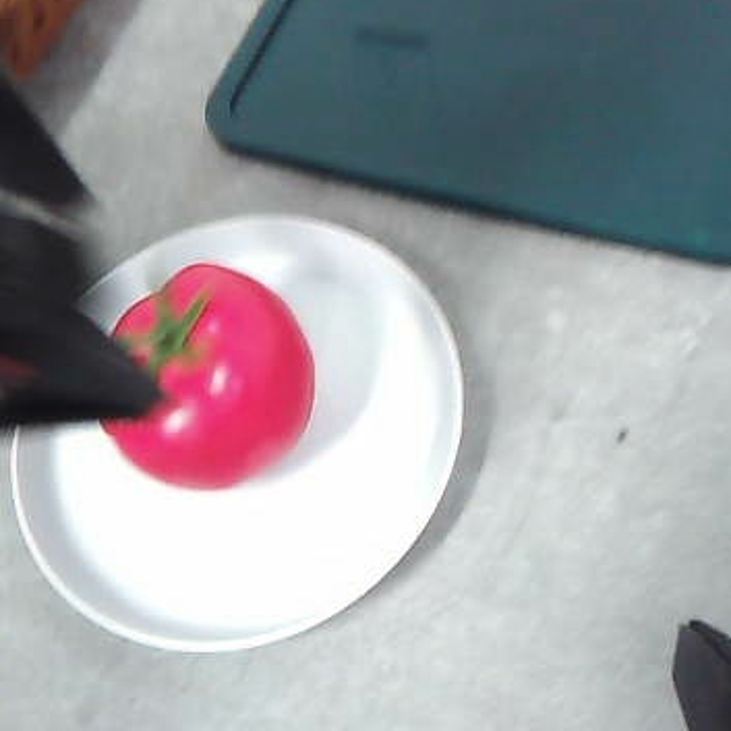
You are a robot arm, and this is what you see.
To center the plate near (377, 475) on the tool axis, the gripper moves 17 mm to the right and 74 mm down.
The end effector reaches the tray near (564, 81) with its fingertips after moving 102 mm to the right, 66 mm up and 333 mm forward.
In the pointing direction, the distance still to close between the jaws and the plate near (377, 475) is 224 mm.
